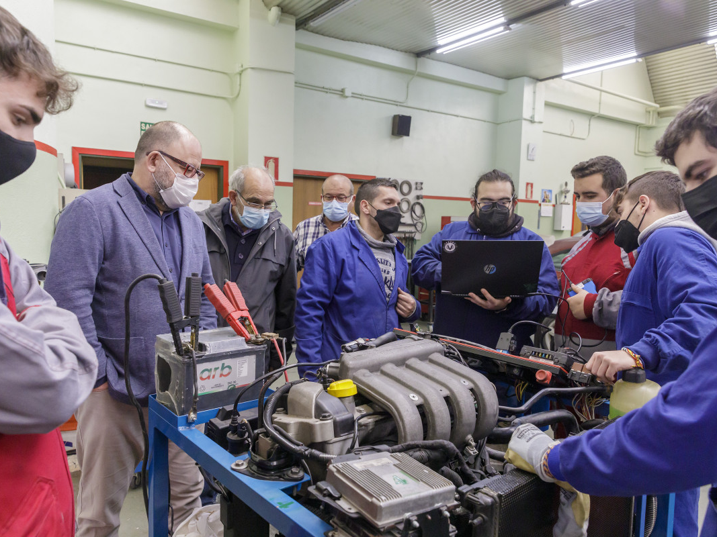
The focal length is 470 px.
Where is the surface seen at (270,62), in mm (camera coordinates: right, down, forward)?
(-875, -2040, 4638)

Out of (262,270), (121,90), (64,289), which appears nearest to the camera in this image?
(64,289)

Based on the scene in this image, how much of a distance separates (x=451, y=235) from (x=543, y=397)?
119 cm

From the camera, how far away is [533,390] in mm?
1390

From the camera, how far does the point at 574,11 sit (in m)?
4.96

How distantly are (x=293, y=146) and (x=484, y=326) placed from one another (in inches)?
152

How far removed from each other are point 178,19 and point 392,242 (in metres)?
3.67

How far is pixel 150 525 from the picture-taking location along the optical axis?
1157 mm

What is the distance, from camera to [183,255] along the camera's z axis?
62.3 inches

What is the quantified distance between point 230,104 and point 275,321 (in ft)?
10.7

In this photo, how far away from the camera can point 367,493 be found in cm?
65

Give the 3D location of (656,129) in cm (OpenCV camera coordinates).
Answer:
(546, -254, 886)

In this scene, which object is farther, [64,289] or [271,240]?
[271,240]

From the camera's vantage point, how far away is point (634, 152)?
8914 mm

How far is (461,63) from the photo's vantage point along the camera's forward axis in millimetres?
6410

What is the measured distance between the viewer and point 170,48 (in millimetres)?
4411

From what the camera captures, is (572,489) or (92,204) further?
(92,204)

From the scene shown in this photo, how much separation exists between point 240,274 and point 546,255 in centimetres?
142

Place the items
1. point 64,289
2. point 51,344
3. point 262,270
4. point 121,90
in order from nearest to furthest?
point 51,344 < point 64,289 < point 262,270 < point 121,90

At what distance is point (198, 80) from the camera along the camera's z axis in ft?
15.1

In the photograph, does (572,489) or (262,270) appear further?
(262,270)

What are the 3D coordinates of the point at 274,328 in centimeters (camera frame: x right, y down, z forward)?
(-43, 31, 240)

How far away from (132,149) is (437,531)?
453 cm
